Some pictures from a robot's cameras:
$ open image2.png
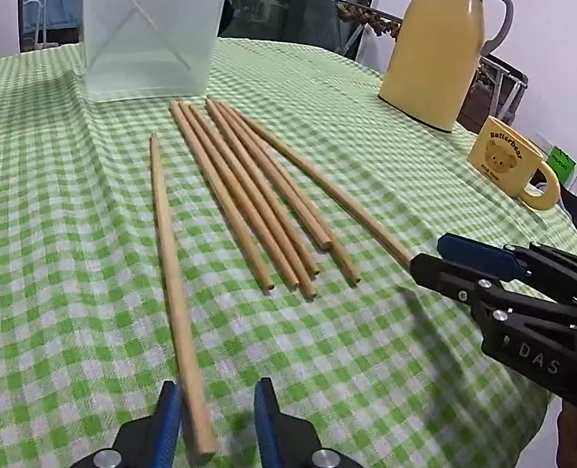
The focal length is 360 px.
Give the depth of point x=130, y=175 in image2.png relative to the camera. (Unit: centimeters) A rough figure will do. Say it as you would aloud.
twenty-two centimetres
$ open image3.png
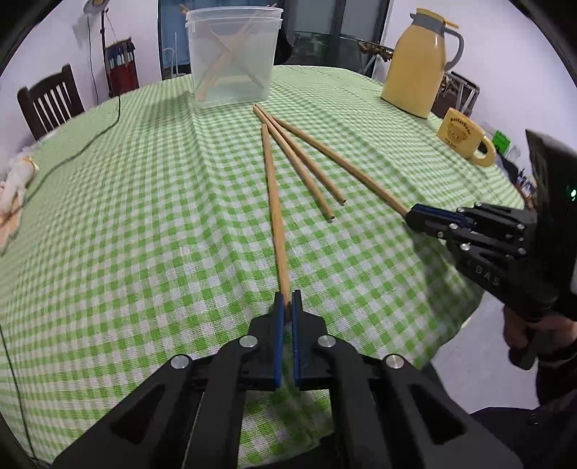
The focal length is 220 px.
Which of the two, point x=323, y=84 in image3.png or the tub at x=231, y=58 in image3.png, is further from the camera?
point x=323, y=84 in image3.png
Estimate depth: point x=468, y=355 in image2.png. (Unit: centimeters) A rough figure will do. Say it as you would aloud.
eighteen centimetres
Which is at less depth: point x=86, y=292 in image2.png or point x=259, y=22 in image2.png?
point x=86, y=292 in image2.png
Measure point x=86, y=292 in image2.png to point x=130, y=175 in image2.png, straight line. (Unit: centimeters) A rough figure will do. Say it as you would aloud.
ten centimetres
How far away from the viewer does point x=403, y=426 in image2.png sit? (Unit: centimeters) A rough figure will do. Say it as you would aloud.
thirteen centimetres
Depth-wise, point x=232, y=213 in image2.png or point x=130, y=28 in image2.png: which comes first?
point x=232, y=213 in image2.png
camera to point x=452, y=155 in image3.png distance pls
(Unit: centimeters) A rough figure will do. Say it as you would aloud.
thirty-one centimetres
